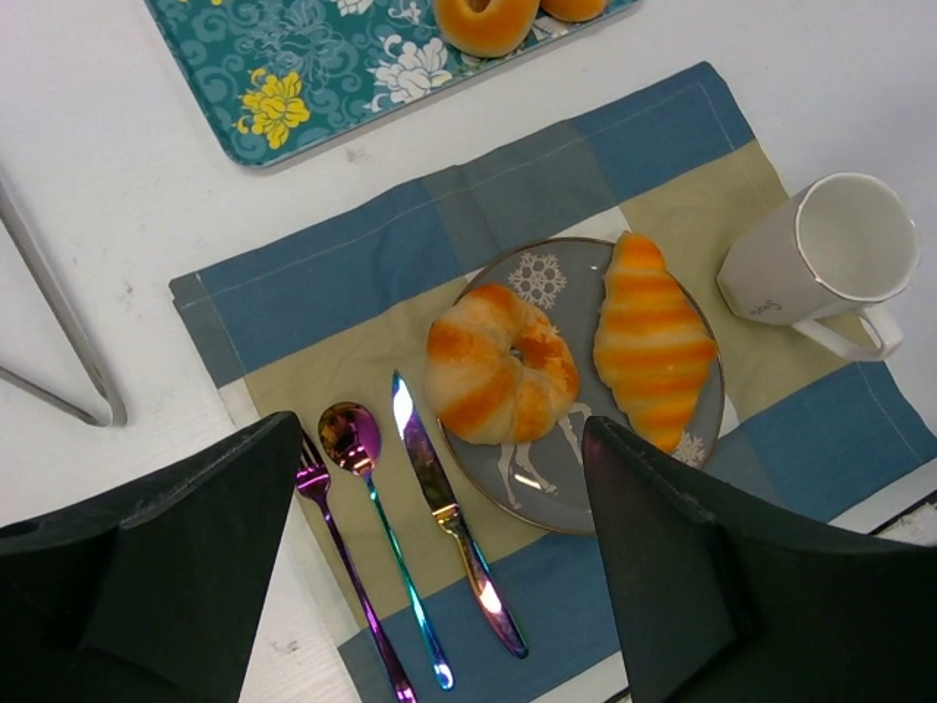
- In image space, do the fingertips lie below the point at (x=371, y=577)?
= no
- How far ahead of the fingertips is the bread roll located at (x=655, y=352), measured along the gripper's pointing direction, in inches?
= 6
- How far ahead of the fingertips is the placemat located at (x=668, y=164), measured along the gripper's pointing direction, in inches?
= 13
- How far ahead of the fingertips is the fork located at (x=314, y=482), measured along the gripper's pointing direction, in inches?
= 4
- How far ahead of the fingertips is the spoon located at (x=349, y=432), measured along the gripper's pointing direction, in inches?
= 5
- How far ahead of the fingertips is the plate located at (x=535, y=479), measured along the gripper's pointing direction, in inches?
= 4
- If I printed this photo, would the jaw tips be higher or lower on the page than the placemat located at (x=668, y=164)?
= lower
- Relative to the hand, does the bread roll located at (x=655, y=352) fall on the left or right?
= right
